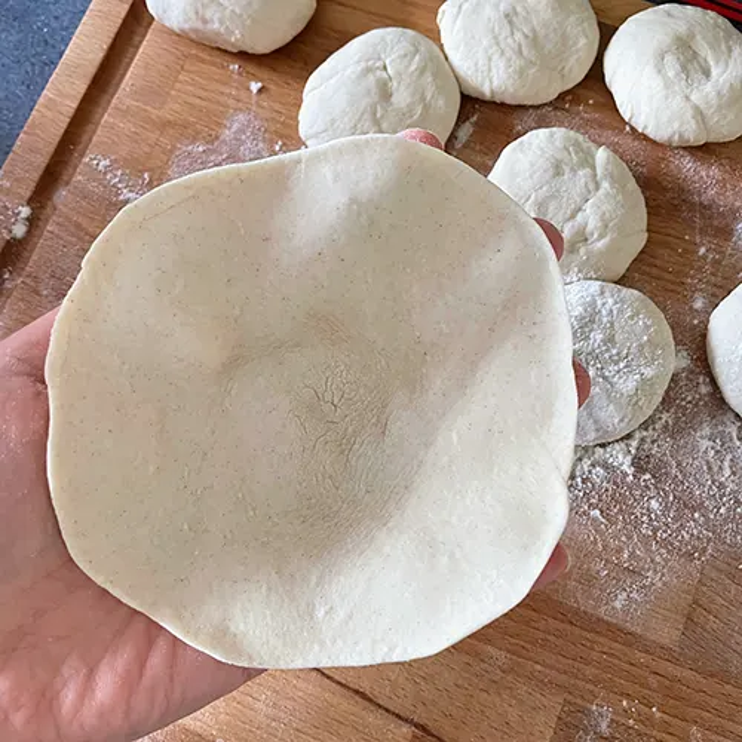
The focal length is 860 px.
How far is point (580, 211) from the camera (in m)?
0.288
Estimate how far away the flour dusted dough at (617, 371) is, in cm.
27.7
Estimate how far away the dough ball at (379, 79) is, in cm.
29.6
